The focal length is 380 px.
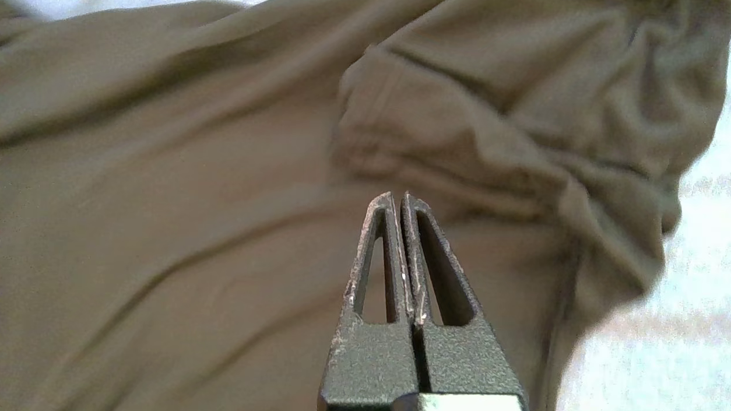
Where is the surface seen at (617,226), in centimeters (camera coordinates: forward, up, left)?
(19.8, -1.1, -13.3)

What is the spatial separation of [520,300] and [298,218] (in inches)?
5.65

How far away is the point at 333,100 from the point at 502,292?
0.158 m

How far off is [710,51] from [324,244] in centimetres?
23.1

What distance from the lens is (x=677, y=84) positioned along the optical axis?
0.191 m

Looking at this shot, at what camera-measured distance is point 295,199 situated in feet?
0.813

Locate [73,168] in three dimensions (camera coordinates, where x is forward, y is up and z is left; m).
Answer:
(0.295, 0.029, 0.231)

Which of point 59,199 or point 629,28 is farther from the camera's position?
point 59,199

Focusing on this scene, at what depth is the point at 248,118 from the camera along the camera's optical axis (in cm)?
25.8

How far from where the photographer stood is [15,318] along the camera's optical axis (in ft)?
0.989

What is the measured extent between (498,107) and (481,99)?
1.1 cm

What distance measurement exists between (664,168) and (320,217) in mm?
193

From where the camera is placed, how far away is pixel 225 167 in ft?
0.857

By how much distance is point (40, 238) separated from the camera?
30.0cm

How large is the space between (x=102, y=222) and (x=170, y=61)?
0.438 ft

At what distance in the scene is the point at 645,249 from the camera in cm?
19.2

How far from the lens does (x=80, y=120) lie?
0.293 m

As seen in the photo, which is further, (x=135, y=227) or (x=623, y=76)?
(x=135, y=227)

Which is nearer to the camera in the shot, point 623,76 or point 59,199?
point 623,76

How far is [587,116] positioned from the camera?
0.649 feet

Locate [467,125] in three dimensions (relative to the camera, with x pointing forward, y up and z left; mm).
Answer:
(205, 44, -55)
